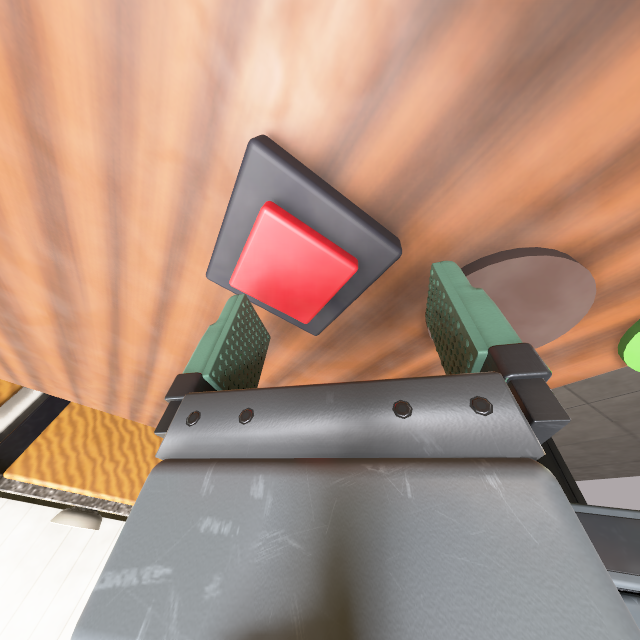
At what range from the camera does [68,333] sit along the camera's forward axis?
280mm

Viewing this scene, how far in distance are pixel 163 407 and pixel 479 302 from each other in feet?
1.62

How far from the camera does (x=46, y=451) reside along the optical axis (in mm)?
807

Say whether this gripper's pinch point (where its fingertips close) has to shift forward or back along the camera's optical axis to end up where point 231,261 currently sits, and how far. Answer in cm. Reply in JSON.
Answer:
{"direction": "forward", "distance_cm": 1.9}

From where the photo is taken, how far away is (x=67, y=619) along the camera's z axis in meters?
1.02

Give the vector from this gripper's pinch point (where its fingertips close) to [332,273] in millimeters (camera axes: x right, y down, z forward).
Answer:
(-3, -19, 2)

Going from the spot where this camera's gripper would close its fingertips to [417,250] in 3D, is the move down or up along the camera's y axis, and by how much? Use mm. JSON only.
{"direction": "up", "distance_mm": 37}

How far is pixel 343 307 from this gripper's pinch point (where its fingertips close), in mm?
34

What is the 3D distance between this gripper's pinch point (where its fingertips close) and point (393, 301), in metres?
0.07

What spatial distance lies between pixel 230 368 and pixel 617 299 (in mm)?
243

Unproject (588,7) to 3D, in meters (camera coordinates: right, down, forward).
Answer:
(0.092, -0.108, 0.080)

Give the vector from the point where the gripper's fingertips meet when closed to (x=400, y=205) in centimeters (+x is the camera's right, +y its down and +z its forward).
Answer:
(3.6, -5.7, 0.1)

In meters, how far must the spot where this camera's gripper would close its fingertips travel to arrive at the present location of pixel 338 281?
0.02

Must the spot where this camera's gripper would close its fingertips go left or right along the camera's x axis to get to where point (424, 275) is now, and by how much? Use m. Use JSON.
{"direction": "right", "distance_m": 0.062}

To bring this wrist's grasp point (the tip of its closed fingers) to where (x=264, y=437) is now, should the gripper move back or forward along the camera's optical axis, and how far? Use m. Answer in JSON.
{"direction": "back", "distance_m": 0.069}

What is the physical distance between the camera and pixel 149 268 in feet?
0.62

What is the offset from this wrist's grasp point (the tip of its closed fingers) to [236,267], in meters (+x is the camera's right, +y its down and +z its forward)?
(-0.060, -0.024, 0.008)

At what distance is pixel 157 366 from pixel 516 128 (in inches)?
15.43

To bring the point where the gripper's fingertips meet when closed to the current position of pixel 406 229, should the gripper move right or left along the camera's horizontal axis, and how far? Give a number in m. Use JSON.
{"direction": "right", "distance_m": 0.042}

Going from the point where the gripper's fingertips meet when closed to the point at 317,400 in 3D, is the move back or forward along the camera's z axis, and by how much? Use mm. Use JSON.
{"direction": "back", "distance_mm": 65}
